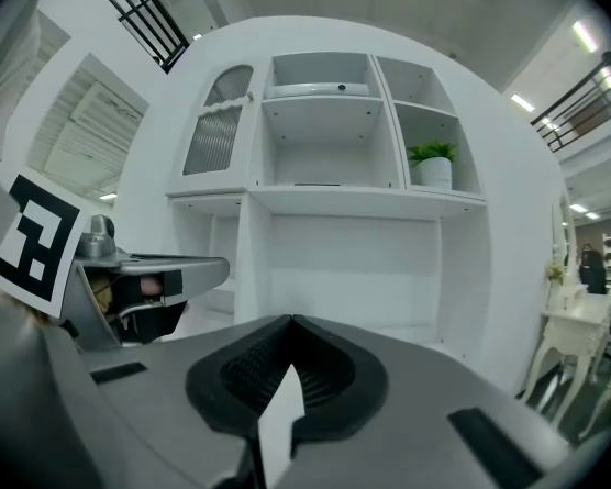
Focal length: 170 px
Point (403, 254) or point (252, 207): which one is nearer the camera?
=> point (252, 207)
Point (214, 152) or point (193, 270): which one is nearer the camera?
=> point (193, 270)
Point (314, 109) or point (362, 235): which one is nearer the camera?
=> point (314, 109)
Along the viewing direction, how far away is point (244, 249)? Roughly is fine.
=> 404 mm
